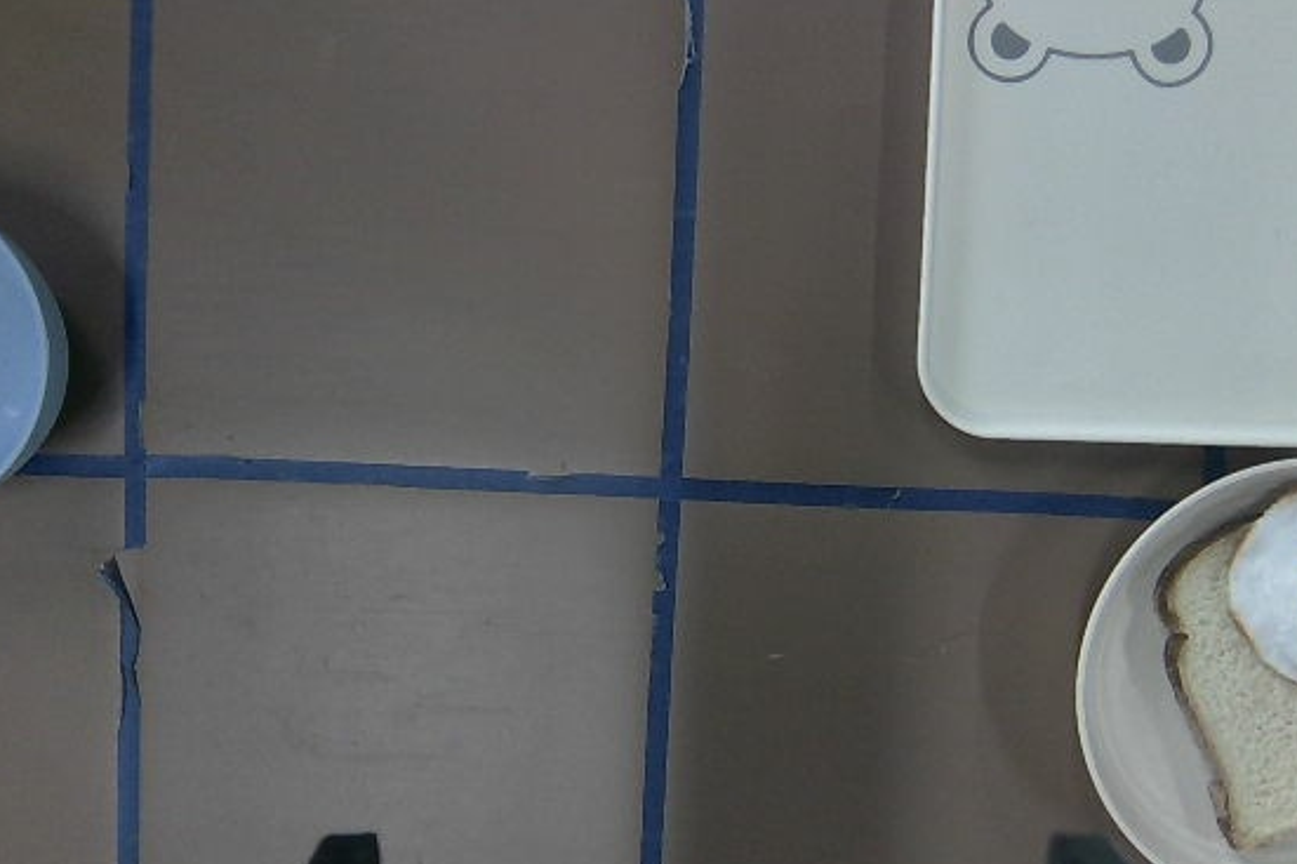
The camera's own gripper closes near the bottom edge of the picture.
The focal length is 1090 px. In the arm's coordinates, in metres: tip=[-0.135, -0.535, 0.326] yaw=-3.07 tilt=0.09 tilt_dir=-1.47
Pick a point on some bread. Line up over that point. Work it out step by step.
Bread: at (1286, 747)
Spot straight below the gripper: (657, 579)
Gap right in the image ≈ 0.271 m
Gap up in the image ≈ -0.076 m
Image right, in the arm's axes = (cos(yaw), sin(yaw)) = (cos(-3.07), sin(-3.07)) = (-0.997, -0.072)
Image up, in the arm's axes = (-sin(yaw), cos(yaw)) = (0.072, -0.997)
Move = gap right × image right + gap up × image up = 0.271 × (-0.997, -0.072) + (-0.076) × (0.072, -0.997) = (-0.276, 0.056) m
New position = tip + move = (-0.135, -0.535) + (-0.276, 0.056) = (-0.411, -0.479) m
Length of the move = √((-0.276)² + 0.056²) = 0.282 m
Lined up before the move (within 0.02 m)? 0.282 ≥ 0.02, so no
